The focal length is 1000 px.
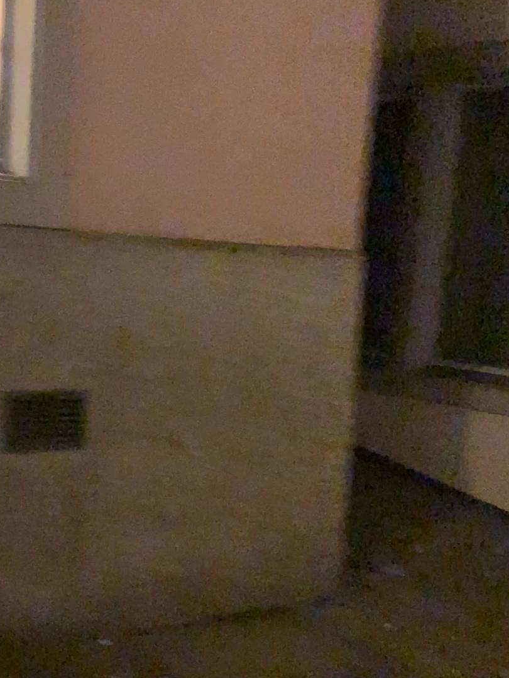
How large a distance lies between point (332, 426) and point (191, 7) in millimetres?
1621

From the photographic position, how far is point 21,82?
10.8ft

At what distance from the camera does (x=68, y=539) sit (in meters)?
3.29

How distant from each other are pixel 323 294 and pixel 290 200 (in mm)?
379

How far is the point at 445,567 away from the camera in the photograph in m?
4.55

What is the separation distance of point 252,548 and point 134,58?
180 cm

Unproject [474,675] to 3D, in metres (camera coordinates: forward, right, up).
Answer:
(3.52, 0.77, -1.18)

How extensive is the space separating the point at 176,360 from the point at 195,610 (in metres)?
0.92

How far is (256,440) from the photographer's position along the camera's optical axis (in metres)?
3.70

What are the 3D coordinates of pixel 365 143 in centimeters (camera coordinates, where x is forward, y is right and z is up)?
(390, 42, 74)

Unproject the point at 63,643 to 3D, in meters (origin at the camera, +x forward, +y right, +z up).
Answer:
(3.28, -0.64, -1.02)

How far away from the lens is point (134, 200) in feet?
11.1

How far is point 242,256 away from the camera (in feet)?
11.8

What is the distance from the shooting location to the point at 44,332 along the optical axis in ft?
10.5

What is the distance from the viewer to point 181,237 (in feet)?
11.4

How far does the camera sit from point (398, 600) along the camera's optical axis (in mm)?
4119
